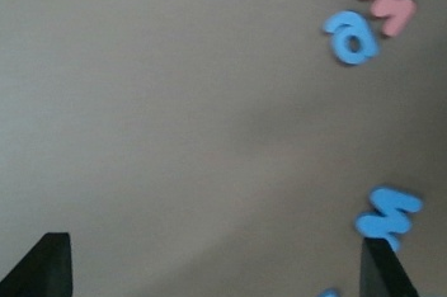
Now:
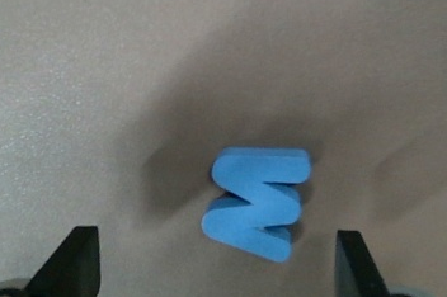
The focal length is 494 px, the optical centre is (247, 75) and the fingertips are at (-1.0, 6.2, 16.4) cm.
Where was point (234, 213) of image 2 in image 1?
[374, 221]
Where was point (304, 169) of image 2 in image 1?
[417, 205]
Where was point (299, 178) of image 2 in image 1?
[414, 209]
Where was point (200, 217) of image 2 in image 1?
[354, 220]
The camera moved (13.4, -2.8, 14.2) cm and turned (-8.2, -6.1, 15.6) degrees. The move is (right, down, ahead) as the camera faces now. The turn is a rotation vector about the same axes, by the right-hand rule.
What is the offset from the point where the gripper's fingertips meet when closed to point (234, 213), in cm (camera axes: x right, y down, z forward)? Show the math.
In image 1: (374, 221)
Lens distortion: small
Corrected for the turn = (374, 221) rotated by (8.2, 6.1, -15.6) degrees = (453, 105)
Shift in x = 453 - 234 = 219 px
Pixels from centre = 453 - 247 = 206 px
Depth = (focal length * move right - pixels from centre * move ahead) / shift = (494 * 13.4 - 206 * 14.2) / 219 = (6619.6 - 2925.2) / 219 = 3694.4 / 219 = 16.9 cm
Right of the camera = (x - centre x) * depth / focal length = (234 - 247) * 16.9 / 494 = -0.4 cm
Down from the camera = (y - centre y) * depth / focal length = (213 - 75) * 16.9 / 494 = 4.7 cm
Offset = (right, down, depth) - fingertips = (-0.4, 4.7, 16.9) - (-1.0, 6.2, 16.4) = (0.6, -1.5, 0.5) cm
Between the fingers? maybe
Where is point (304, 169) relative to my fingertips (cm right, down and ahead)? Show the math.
In image 1: (417, 205)
Lens distortion: small
Corrected for the turn = (417, 205) rotated by (8.2, 6.1, -15.6) degrees = (494, 78)
Shift in x = 494 - 304 = 190 px
Pixels from centre = 494 - 247 = 247 px
Depth = (focal length * move right - pixels from centre * move ahead) / shift = (494 * 13.4 - 247 * 14.2) / 190 = (6619.6 - 3507.4) / 190 = 3112.2 / 190 = 16.4 cm
Right of the camera = (x - centre x) * depth / focal length = (304 - 247) * 16.4 / 494 = 1.9 cm
Down from the camera = (y - centre y) * depth / focal length = (169 - 75) * 16.4 / 494 = 3.1 cm
Offset = (right, down, depth) - fingertips = (1.9, 3.1, 16.4) - (-1.0, 6.2, 16.4) = (2.9, -3.1, 0.0) cm
Between the fingers? no
